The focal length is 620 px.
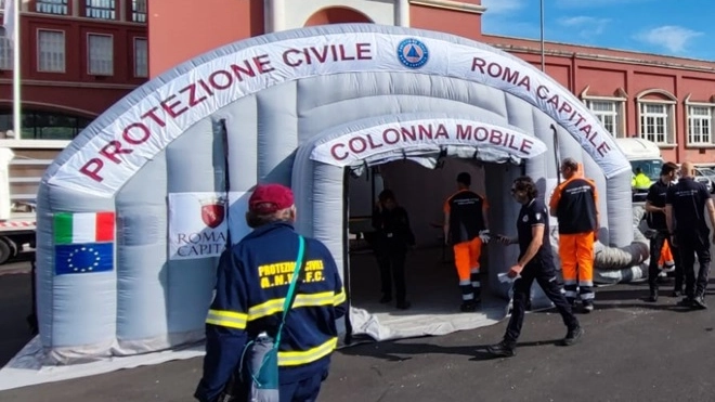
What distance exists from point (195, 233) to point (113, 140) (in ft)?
3.85

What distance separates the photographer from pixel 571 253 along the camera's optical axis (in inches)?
269

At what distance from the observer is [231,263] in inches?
107

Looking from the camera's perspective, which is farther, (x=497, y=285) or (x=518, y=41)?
(x=518, y=41)

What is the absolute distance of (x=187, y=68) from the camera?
6.25 m

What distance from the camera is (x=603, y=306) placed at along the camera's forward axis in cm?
740

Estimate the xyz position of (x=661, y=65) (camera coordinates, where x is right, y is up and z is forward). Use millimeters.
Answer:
(17760, 7915, 36438)

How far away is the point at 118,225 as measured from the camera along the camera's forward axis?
19.5 feet

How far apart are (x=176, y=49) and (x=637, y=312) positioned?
16170 mm

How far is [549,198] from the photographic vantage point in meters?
7.37

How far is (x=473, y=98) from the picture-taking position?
23.8 ft

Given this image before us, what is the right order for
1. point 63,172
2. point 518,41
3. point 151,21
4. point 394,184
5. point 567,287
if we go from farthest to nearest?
point 518,41 → point 151,21 → point 394,184 → point 567,287 → point 63,172

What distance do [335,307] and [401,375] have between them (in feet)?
8.40

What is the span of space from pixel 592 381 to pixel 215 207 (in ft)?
12.4

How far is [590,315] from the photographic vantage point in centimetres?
701

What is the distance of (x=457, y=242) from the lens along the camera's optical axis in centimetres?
739

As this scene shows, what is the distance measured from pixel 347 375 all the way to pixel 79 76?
28635mm

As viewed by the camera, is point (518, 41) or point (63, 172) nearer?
point (63, 172)

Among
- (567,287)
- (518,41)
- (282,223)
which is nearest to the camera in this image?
(282,223)

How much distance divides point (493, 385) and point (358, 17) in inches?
762

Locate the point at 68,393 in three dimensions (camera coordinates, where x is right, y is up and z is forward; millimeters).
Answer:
(-2381, -1590, 5141)

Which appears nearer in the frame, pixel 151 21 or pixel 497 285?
pixel 497 285

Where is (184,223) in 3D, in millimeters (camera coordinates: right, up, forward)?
(-1694, -223, 6113)
